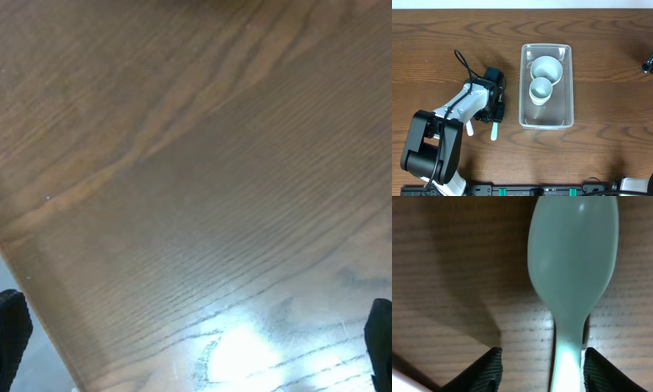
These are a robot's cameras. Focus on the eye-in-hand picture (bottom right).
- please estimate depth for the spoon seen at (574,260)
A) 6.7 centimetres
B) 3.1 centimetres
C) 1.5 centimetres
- A
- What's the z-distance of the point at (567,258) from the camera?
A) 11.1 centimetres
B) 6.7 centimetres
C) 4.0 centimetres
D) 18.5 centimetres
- B
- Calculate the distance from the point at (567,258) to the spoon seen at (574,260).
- 0.3 centimetres
